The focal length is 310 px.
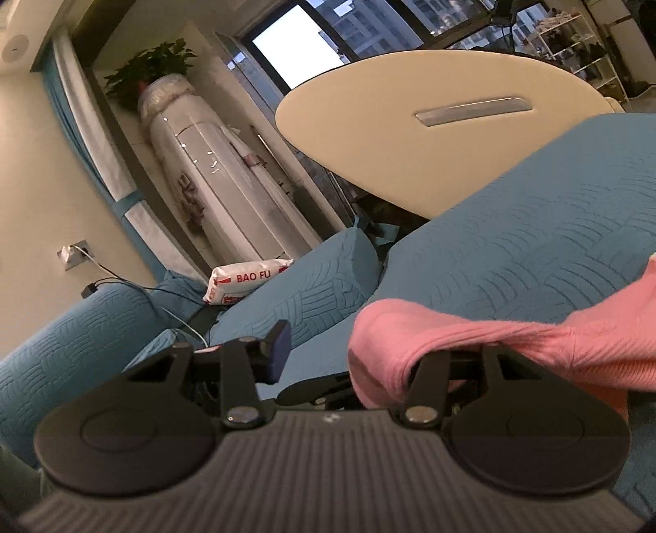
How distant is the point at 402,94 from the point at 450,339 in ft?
2.893

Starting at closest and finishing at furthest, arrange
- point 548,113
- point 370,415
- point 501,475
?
point 501,475, point 370,415, point 548,113

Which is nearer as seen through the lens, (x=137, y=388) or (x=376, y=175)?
(x=137, y=388)

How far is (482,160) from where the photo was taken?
783mm

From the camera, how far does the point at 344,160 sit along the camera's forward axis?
2.930 feet

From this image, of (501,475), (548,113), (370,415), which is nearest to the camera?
(501,475)

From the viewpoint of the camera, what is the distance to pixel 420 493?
0.130ft

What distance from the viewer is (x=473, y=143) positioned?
2.524ft

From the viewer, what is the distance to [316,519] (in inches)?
1.41

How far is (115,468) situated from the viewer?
3.8 centimetres

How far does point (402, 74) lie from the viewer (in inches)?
28.71

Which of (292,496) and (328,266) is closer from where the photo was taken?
(292,496)

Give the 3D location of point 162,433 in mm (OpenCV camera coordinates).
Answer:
(-35, 32, 50)

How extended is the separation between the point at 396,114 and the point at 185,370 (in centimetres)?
90.4

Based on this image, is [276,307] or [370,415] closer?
[370,415]

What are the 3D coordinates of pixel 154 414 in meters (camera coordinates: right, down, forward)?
(-0.040, 0.030, 0.055)

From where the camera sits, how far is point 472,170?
803 mm

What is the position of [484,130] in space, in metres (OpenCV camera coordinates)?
(0.443, -0.434, 0.741)

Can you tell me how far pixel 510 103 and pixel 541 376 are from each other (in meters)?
0.938

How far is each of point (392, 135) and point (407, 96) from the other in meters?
0.131

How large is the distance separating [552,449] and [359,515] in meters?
0.040

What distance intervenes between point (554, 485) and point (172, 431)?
0.246ft

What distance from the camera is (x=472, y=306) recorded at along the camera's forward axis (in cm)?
40.1
